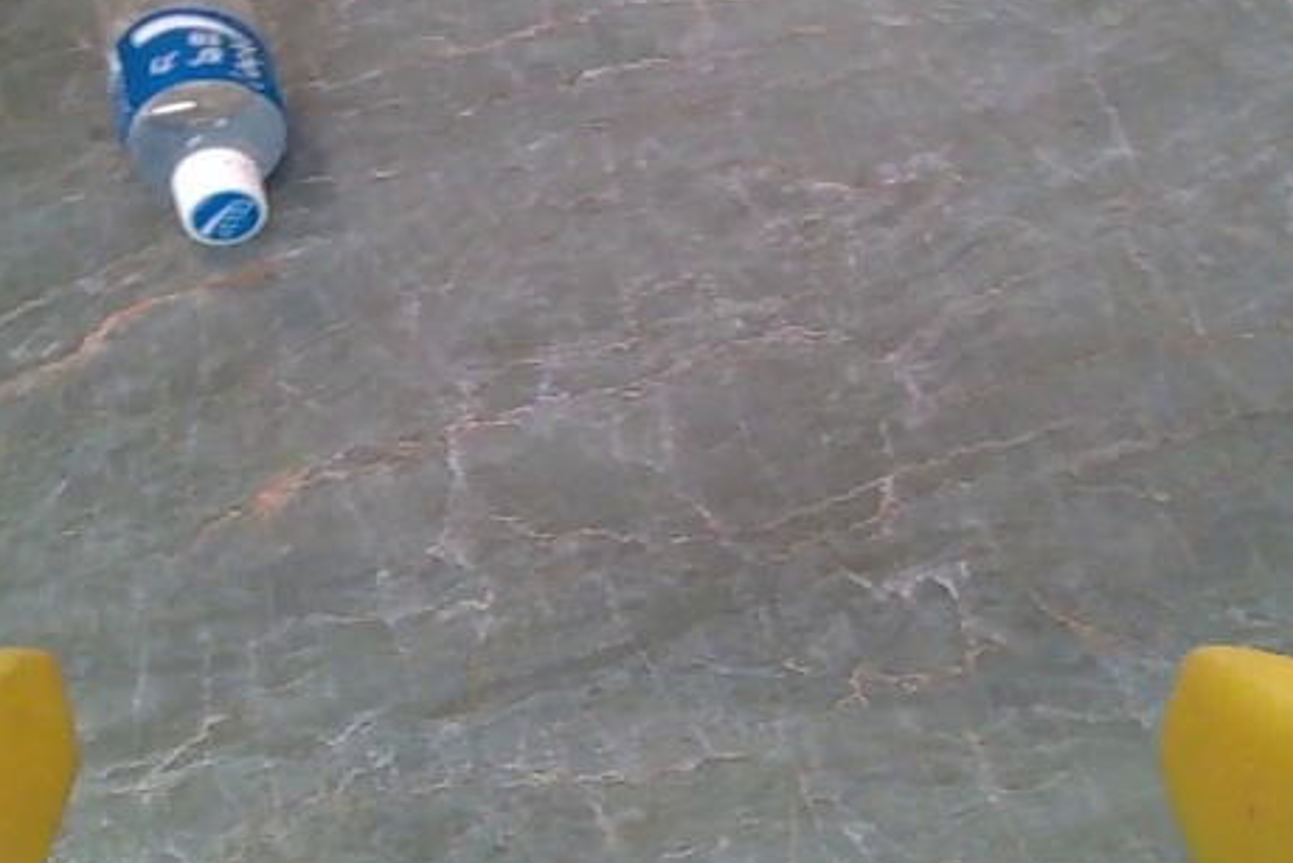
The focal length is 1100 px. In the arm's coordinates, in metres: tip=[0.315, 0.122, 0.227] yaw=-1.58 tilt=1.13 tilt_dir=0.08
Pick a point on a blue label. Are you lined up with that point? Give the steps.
Blue label: at (186, 43)
Spot straight below the gripper: below the picture
Error right in the picture ≈ -0.191 m
Error up in the picture ≈ 0.297 m
Picture right, in the arm's axes = (cos(yaw), sin(yaw)) = (cos(-1.58), sin(-1.58)) = (-0.009, -1.000)
Picture up, in the arm's axes = (-sin(yaw), cos(yaw)) = (1.000, -0.009)
Move = error right × picture right + error up × picture up = -0.191 × (-0.009, -1.000) + 0.297 × (1.000, -0.009) = (0.299, 0.188) m
New position = tip + move = (0.315, 0.122) + (0.299, 0.188) = (0.614, 0.310) m
Distance to move = √(0.299² + 0.188²) = 0.353 m
Lined up (within 0.02 m)? 0.353 ≥ 0.02, so no
